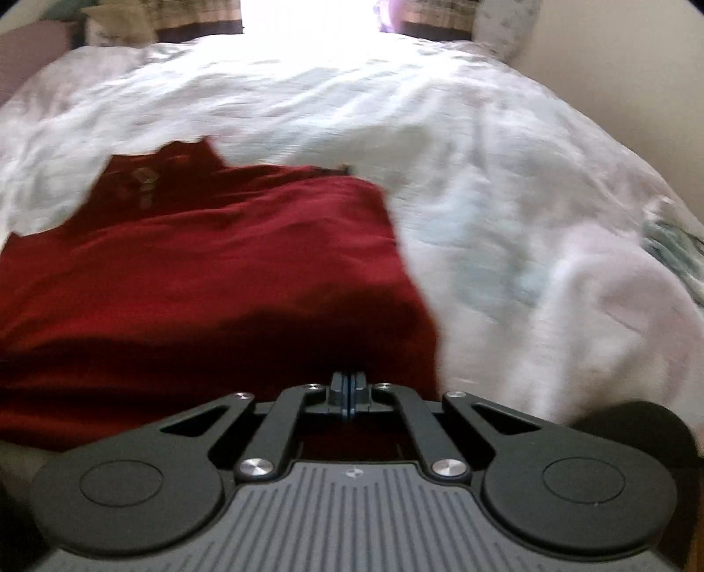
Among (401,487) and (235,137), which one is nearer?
(401,487)

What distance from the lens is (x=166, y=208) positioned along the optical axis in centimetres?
28.8

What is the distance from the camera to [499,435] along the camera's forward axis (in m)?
0.07

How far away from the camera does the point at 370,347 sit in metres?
0.15

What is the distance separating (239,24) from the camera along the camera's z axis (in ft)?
4.35

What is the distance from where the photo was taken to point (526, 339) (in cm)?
19.2

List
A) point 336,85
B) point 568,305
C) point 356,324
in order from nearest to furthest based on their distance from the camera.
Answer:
point 356,324, point 568,305, point 336,85

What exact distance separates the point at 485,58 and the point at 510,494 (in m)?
1.44

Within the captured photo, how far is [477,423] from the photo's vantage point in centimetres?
7.3

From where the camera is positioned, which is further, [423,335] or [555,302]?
[555,302]

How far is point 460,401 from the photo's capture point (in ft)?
0.28

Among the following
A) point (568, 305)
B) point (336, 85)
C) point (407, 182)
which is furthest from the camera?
point (336, 85)

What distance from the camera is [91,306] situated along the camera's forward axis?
17.0 cm

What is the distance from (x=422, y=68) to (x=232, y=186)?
70.6cm

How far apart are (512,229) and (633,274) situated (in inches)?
5.10

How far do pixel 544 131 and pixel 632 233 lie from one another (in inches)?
10.26

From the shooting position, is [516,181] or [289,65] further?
[289,65]

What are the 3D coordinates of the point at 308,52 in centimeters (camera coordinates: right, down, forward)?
(-12.7, -70.1, 76.1)

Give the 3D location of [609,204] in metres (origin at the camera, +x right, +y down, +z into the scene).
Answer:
(0.353, -0.126, 0.343)

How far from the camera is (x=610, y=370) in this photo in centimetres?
16.7

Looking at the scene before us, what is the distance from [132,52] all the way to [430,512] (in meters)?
1.75

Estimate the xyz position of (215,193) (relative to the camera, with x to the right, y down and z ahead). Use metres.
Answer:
(-0.133, -0.100, 0.295)

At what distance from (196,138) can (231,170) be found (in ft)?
0.51
